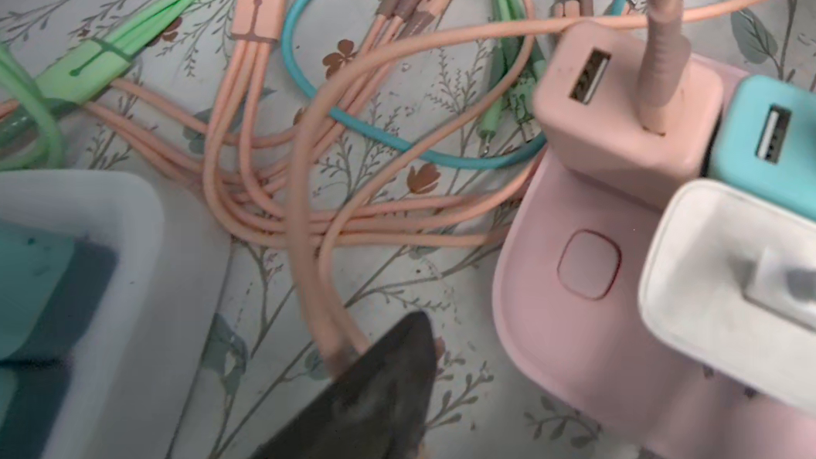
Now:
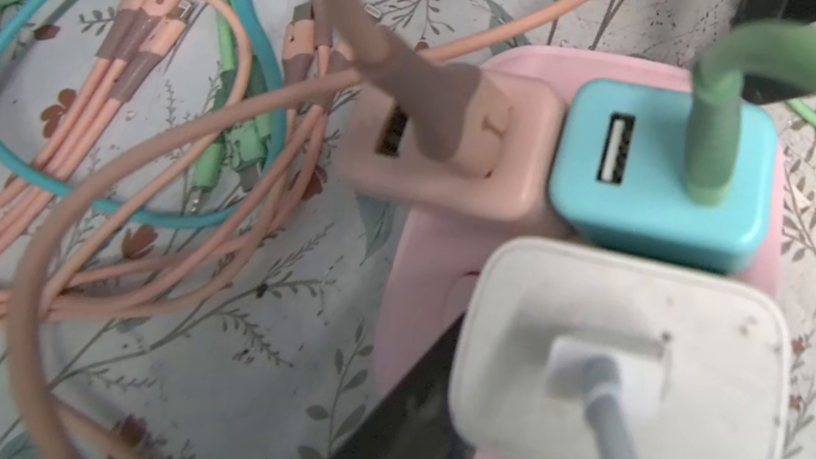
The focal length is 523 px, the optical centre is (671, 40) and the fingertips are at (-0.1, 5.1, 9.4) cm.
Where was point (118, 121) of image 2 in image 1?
[395, 71]
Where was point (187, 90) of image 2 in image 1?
[456, 49]
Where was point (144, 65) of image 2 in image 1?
[421, 23]
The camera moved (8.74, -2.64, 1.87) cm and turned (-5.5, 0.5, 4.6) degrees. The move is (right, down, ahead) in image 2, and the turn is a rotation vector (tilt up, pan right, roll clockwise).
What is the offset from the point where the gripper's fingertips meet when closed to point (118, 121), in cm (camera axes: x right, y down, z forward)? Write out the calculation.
In image 1: (395, 71)
Lens distortion: small
Without the rotation = (395, 71) rotated by (5.5, -0.5, -4.6) degrees = (391, 43)
Parallax in x = 391 - 118 = 273 px
Pixels from centre = 391 - 671 = -280 px
Depth = (focal length · move right - pixels from centre · move ahead) / parallax = (523 · 8.74 - (-280) · 1.87) / 273 = (4571.02 - (-523.6)) / 273 = 5094.62 / 273 = 18.7 cm
Right of the camera ≈ -19.9 cm
Down from the camera ≈ 2.7 cm
Offset = (right, down, depth) - fingertips = (-19.9, 2.7, 18.7) - (-0.1, 5.1, 9.4) = (-19.8, -2.4, 9.3) cm
If I closed now, would that point be between the fingertips? no
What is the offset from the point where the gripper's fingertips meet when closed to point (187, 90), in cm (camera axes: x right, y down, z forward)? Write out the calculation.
In image 1: (456, 49)
Lens distortion: small
Without the rotation = (456, 49) rotated by (5.5, -0.5, -4.6) degrees = (450, 16)
Parallax in x = 450 - 187 = 263 px
Pixels from centre = 450 - 671 = -221 px
Depth = (focal length · move right - pixels from centre · move ahead) / parallax = (523 · 8.74 - (-221) · 1.87) / 263 = (4571.02 - (-413.27)) / 263 = 4984.29 / 263 = 19.0 cm
Right of the camera ≈ -17.7 cm
Down from the camera ≈ 1.7 cm
Offset = (right, down, depth) - fingertips = (-17.7, 1.7, 19.0) - (-0.1, 5.1, 9.4) = (-17.6, -3.4, 9.6) cm
If I closed now, would that point be between the fingertips? no
